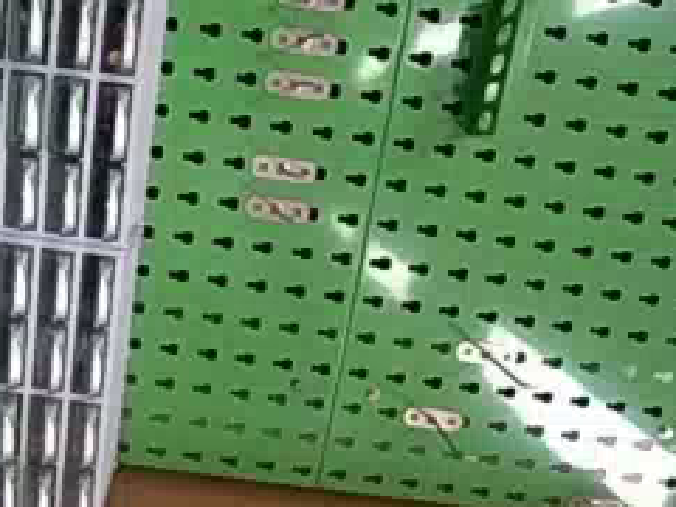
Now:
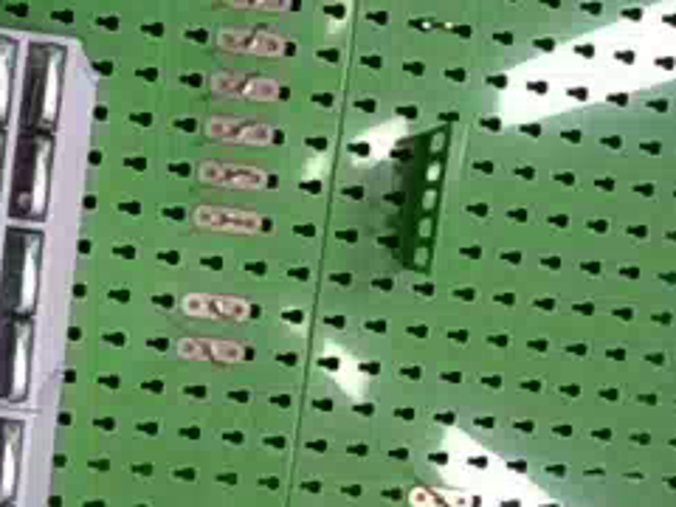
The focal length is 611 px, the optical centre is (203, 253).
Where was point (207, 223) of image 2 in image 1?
[277, 89]
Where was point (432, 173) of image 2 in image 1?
[502, 37]
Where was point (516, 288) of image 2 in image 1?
[578, 156]
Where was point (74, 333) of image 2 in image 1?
[152, 192]
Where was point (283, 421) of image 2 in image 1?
[343, 277]
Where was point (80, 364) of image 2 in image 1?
[157, 221]
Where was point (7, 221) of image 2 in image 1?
[99, 76]
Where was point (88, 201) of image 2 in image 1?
[166, 67]
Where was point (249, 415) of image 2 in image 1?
[312, 271]
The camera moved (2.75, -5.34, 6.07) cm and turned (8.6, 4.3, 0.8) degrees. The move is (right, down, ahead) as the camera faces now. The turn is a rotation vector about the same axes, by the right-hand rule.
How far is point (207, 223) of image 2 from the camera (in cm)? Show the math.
Same point in image 1: (277, 89)
Lens distortion: small
Without the rotation = (277, 89) rotated by (-8.6, -4.3, -0.8) degrees = (228, 184)
Parallax in y = 184 - 223 = -39 px
Pixels from centre = 184 - 253 = -69 px
Depth = (focal length * move down - pixels from centre * move ahead) / parallax = (611 * (-5.34) - (-69) * 6.07) / (-39) = (-3262.74 - (-418.83)) / (-39) = -2843.91 / (-39) = 72.9 cm
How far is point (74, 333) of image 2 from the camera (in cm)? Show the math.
Same point in image 1: (152, 192)
Lens distortion: small
Without the rotation = (152, 192) rotated by (-8.6, -4.3, -0.8) degrees = (105, 285)
Parallax in y = 285 - 333 = -48 px
Pixels from centre = 285 - 253 = 32 px
Depth = (focal length * move down - pixels from centre * move ahead) / parallax = (611 * (-5.34) - 32 * 6.07) / (-48) = (-3262.74 - 194.24) / (-48) = -3456.98 / (-48) = 72.0 cm
